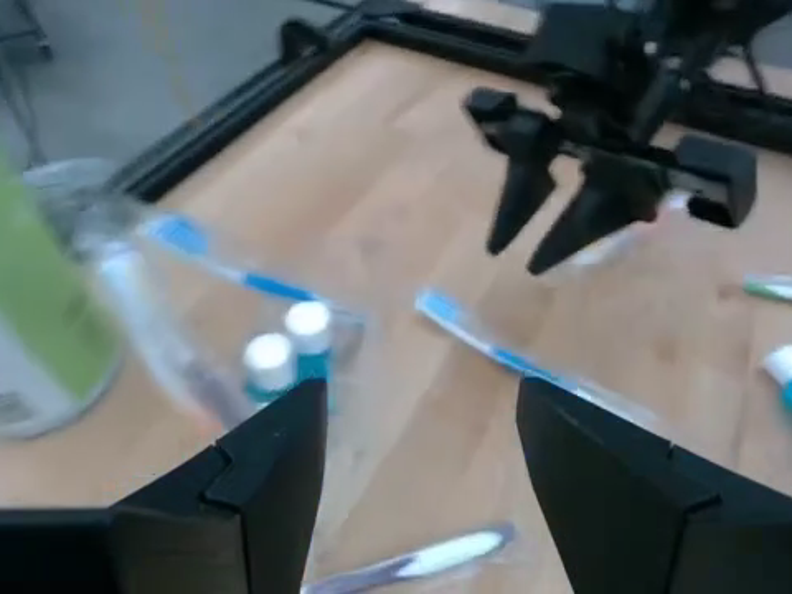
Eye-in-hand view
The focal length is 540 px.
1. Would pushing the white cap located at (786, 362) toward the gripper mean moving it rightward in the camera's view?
no
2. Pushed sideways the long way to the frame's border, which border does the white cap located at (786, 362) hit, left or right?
left
